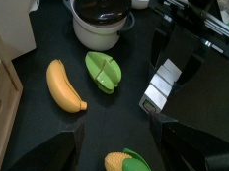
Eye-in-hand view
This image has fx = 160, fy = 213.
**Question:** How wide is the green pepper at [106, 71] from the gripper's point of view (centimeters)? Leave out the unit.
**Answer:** 5.1

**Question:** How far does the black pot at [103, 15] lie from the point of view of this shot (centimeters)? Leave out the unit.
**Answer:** 29.5

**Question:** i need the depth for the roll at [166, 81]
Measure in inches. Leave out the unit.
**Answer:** 11.6

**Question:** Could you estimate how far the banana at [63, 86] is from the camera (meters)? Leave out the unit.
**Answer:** 0.267

